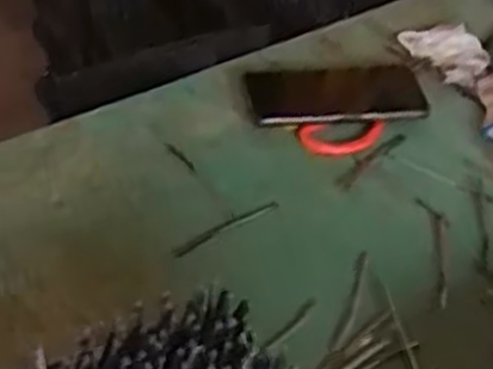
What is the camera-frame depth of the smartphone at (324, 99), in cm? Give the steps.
Edges: (247, 100), (422, 89)
True size across the line of sight: about 16.5 cm
Size in pixels = sqrt((422 - 247)^2 + (100 - 89)^2) = 175 px
Focal length: about 840 px
Depth = focal length * true size / size in pixels = 840 * 16.5 / 175 = 79.2 cm
